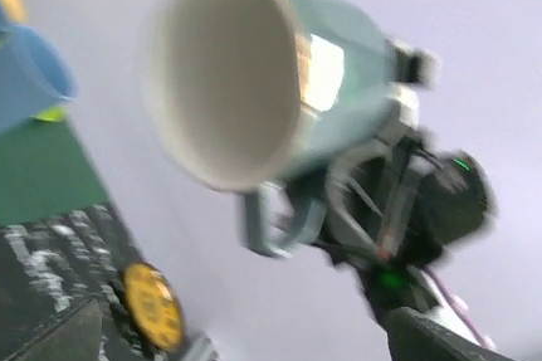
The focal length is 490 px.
The off-center distance of the mug @ (273, 77) from the gripper centerline is 10 millimetres to the right.
The approach-axis offset between the TCP and the mug @ (273, 77) is 95 millimetres.
